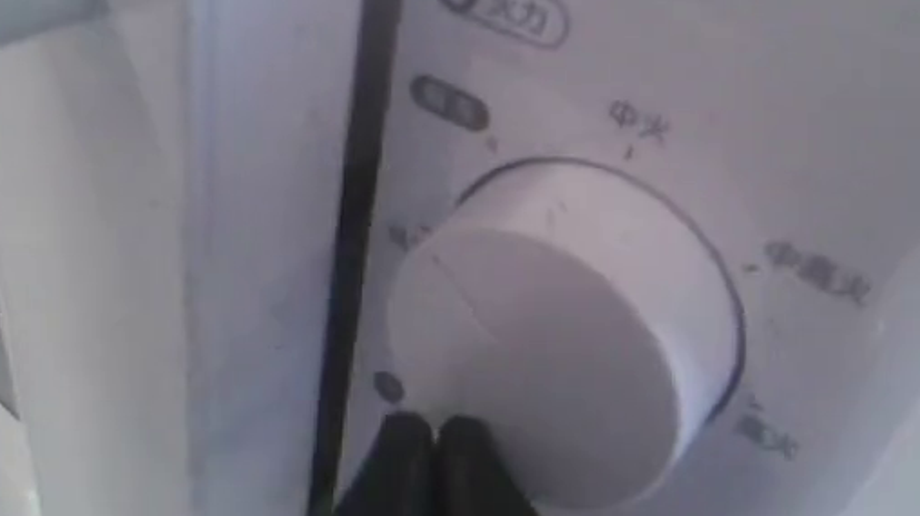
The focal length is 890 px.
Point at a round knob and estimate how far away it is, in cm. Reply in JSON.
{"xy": [564, 366], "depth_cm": 10.3}
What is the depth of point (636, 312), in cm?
9.5
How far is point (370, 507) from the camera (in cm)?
9.0
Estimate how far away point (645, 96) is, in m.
0.10
